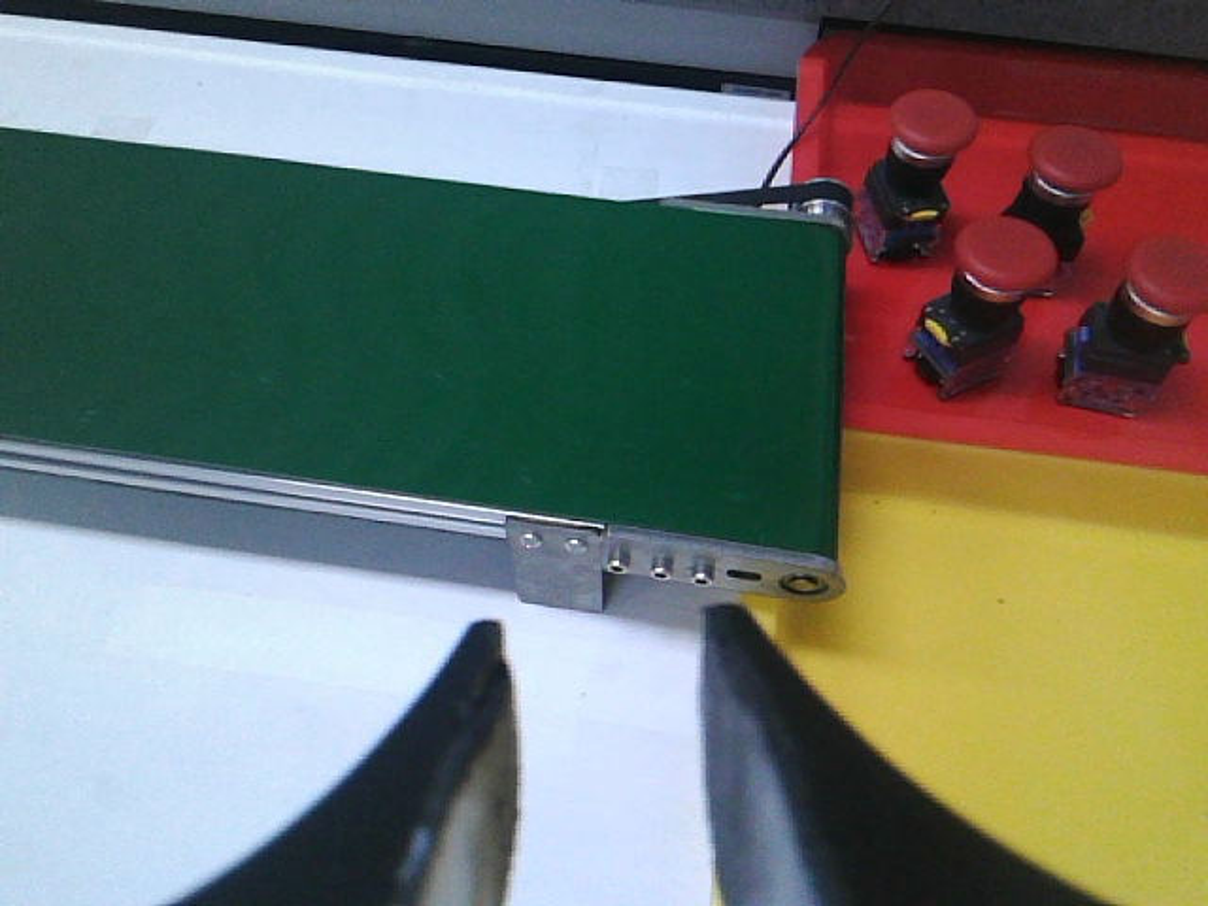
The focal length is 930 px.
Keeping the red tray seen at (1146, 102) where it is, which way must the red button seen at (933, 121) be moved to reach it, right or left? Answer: right
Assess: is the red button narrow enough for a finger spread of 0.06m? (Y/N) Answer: Y
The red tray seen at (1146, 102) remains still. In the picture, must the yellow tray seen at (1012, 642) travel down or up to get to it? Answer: up
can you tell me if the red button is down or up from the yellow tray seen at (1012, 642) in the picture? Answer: up
